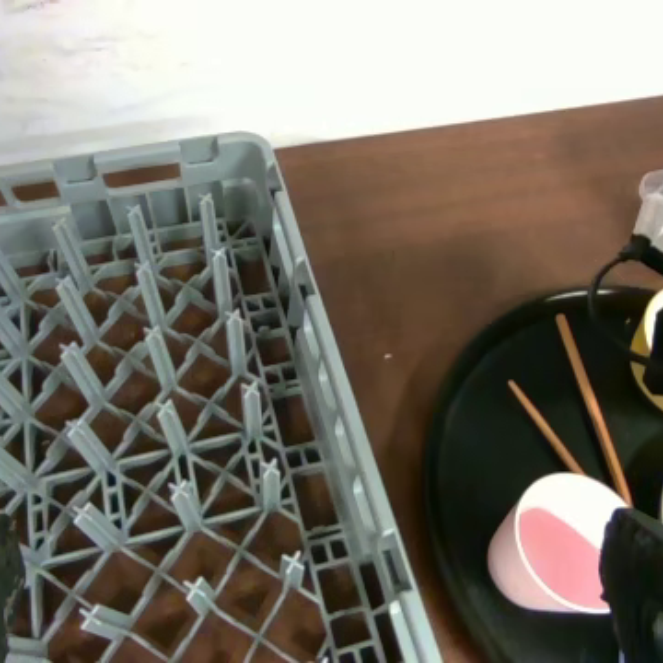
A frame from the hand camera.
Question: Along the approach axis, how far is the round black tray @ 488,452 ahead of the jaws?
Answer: Roughly 0.296 m.

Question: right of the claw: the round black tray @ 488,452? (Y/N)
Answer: Y.

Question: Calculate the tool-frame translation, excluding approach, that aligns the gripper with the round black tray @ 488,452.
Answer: 0.131 m right and 0.208 m down.

